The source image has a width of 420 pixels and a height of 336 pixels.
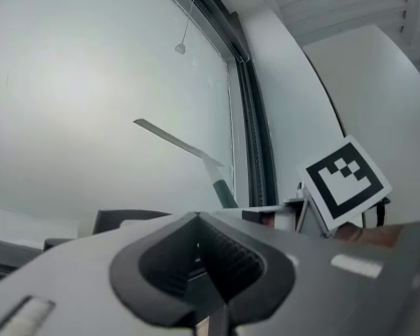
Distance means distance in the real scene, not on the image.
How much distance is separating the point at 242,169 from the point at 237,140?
0.102 metres

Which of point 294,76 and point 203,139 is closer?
point 203,139

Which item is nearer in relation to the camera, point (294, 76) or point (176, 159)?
point (176, 159)

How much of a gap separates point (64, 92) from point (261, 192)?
486 millimetres

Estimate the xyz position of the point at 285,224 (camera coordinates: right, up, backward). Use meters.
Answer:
(0.074, -0.056, -0.142)

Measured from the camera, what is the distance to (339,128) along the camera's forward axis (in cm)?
39.0

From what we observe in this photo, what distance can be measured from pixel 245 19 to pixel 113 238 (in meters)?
1.196

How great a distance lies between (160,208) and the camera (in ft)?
0.761

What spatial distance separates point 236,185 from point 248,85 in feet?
1.271

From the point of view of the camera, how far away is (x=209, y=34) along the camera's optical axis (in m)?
0.488

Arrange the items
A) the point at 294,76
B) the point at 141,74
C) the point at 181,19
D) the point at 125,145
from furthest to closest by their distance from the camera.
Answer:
the point at 294,76, the point at 181,19, the point at 141,74, the point at 125,145

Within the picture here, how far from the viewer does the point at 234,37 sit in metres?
0.508

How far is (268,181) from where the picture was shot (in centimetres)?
47.1

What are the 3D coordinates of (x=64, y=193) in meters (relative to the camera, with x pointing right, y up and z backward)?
(-0.151, -0.033, -0.122)

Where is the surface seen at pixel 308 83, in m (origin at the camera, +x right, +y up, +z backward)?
(0.372, 0.297, -0.460)

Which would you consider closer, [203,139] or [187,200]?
[187,200]

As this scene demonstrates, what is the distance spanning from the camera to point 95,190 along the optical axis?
0.151 meters

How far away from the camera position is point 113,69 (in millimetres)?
176

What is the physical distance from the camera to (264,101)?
56.0 centimetres

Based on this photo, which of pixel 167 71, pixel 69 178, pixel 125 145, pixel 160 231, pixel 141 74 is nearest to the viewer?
pixel 160 231

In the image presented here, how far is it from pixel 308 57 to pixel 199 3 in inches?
18.91

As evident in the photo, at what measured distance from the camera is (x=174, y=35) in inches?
12.62

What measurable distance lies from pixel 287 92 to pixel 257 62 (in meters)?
0.246
